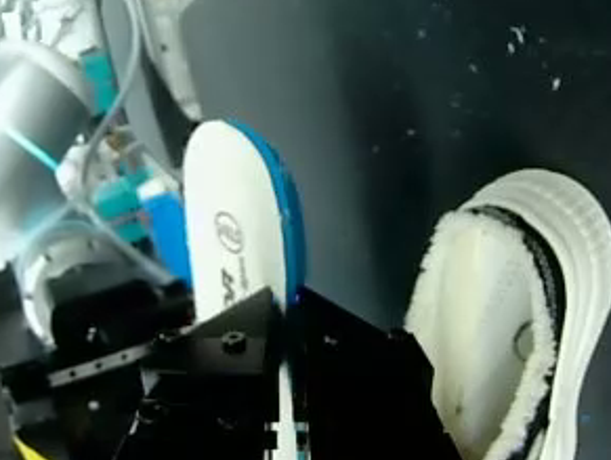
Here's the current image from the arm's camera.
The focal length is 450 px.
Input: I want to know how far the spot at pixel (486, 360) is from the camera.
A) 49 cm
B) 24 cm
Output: B)
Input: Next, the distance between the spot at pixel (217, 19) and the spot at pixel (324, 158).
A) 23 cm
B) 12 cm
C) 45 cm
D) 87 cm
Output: A)
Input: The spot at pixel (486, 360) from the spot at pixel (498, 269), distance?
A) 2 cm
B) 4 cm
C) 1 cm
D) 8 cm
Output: D)
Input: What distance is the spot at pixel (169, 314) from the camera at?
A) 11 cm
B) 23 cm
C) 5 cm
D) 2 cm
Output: B)
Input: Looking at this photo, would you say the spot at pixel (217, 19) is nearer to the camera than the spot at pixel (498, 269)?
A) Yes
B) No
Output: B)
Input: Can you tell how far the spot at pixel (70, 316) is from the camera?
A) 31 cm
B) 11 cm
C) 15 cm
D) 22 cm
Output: D)
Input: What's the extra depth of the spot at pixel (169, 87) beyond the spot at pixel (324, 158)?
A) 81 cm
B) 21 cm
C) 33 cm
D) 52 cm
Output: A)
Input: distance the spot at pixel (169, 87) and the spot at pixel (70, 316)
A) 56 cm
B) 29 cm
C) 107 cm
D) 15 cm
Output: C)
